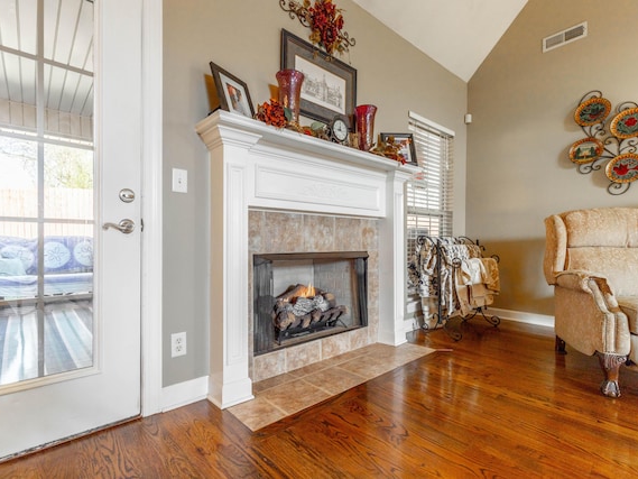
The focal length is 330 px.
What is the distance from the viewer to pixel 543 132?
348 cm

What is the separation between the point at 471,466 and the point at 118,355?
158cm

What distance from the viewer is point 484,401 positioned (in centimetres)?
179

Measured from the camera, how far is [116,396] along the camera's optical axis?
1533mm

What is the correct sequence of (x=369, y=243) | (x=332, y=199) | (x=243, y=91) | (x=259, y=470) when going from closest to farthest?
(x=259, y=470) < (x=243, y=91) < (x=332, y=199) < (x=369, y=243)

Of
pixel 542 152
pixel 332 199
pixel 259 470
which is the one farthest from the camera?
pixel 542 152

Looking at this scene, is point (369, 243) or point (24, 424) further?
point (369, 243)

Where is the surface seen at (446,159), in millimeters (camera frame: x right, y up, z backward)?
(1486, 926, -3878)

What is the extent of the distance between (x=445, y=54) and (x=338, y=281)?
2766 mm

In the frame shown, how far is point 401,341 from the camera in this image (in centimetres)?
275

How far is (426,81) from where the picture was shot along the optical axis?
348cm

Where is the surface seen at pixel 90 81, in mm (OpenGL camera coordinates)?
(-1045, 722, -1492)

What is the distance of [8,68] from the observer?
4.30 feet

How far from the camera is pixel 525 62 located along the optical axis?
3591mm

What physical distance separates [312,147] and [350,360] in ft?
4.91

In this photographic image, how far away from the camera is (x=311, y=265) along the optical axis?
262cm

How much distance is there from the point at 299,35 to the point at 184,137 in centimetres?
122

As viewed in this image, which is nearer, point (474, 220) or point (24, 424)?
point (24, 424)

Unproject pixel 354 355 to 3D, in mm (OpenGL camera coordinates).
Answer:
(269, -867, -2490)

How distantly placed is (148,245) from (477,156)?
3738 mm

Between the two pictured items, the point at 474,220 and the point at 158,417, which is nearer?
the point at 158,417

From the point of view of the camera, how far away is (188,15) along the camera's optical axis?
1.76 m

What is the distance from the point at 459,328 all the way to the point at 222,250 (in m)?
2.63
